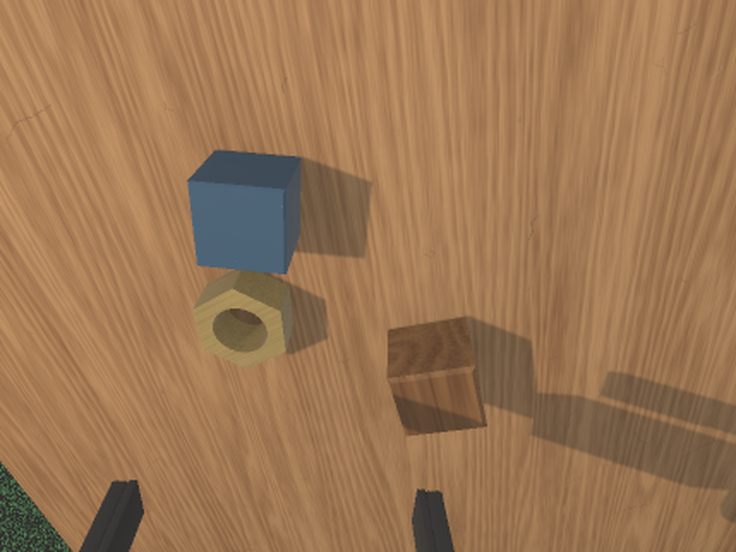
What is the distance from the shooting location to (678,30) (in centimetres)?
14.2

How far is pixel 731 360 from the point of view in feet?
0.66

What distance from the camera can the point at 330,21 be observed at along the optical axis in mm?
142

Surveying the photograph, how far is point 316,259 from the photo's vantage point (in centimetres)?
18.4

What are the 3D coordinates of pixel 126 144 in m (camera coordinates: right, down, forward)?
(-0.081, -0.043, 0.163)

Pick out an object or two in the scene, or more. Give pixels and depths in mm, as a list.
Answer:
- block (246,211): 143 mm
- nut (235,331): 195 mm

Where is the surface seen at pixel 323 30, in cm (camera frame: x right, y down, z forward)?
(-1.3, -6.9, 14.4)

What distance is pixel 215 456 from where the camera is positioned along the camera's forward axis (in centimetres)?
24.8

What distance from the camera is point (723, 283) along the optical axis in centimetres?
18.3

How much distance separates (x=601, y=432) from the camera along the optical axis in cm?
22.5

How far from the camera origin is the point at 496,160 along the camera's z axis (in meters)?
0.16
